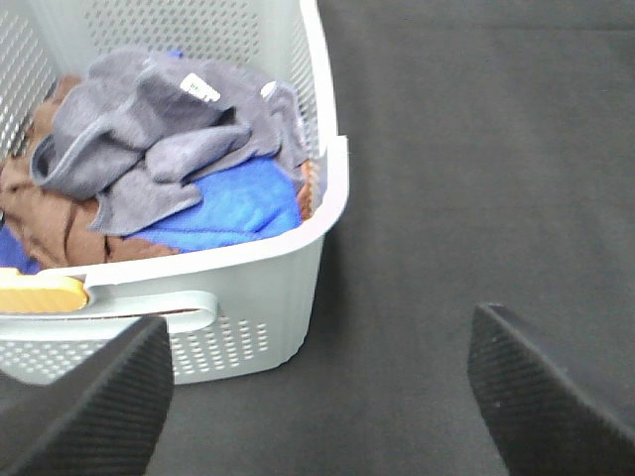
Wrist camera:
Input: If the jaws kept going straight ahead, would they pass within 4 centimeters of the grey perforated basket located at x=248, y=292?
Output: No.
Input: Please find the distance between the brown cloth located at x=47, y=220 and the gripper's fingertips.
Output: 32 centimeters.
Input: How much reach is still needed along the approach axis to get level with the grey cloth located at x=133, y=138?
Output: 28 centimeters.
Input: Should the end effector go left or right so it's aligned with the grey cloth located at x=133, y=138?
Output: Left.
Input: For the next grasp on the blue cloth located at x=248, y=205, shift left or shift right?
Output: Left.
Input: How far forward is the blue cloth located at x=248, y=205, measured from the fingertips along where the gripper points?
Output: 27 centimeters.
